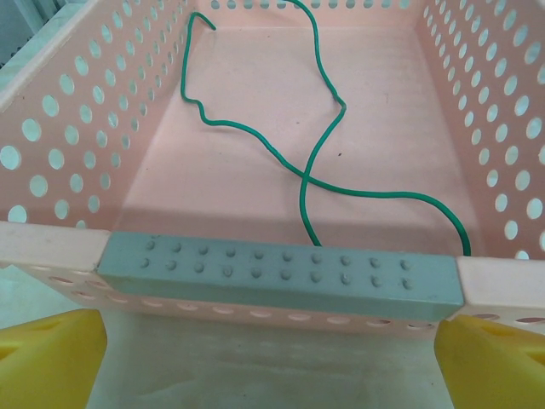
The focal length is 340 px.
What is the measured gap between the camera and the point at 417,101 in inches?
9.06

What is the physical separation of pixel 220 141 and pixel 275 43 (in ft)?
0.414

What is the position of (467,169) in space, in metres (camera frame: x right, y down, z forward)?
(0.111, -0.021, 0.184)

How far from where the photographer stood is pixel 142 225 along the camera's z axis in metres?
0.181

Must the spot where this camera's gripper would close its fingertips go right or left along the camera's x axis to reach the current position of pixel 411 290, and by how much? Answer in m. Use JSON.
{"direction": "right", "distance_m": 0.029}

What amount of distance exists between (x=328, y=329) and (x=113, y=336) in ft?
0.313

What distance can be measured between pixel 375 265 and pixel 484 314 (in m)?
0.033

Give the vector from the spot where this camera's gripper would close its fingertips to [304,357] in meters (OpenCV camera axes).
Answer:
(0.015, 0.029, 0.046)

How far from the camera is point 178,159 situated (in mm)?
210

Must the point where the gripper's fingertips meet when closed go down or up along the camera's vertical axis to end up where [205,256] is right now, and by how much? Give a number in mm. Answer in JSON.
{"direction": "up", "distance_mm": 23}

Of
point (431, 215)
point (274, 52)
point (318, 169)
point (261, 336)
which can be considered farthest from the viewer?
point (274, 52)

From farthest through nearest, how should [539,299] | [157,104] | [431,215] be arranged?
[157,104]
[431,215]
[539,299]

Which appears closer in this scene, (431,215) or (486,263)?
(486,263)

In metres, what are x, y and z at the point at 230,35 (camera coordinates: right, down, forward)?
(-0.033, -0.155, 0.301)

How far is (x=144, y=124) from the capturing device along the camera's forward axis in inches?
8.50

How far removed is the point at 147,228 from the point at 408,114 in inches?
7.08

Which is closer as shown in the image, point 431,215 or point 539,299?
point 539,299

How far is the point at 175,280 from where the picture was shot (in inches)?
2.94

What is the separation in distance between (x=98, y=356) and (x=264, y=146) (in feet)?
0.496

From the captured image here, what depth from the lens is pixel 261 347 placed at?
143 mm

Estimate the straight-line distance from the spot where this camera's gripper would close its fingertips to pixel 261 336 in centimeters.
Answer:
5.7

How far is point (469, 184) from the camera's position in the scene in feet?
0.595

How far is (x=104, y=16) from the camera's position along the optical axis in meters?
0.176

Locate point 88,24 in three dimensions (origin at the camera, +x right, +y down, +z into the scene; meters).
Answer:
(-0.088, -0.090, 0.163)

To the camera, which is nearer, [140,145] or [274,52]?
[140,145]

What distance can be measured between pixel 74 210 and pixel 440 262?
15.3cm

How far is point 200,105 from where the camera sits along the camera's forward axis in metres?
0.237
